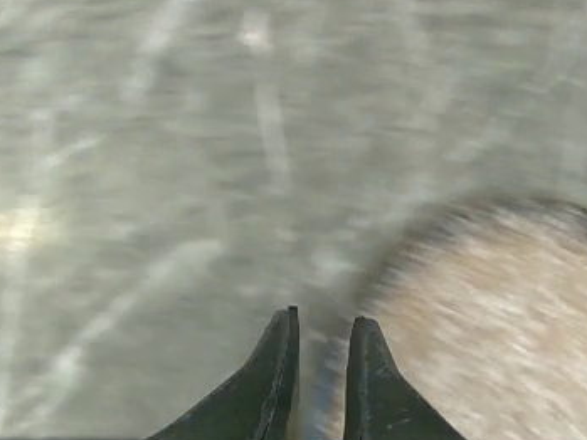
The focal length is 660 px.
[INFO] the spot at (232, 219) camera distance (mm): 341
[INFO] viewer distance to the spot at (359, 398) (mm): 96
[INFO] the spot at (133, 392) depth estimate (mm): 321
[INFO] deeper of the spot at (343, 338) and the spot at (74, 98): spot at (74, 98)
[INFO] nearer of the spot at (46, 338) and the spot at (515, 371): spot at (46, 338)
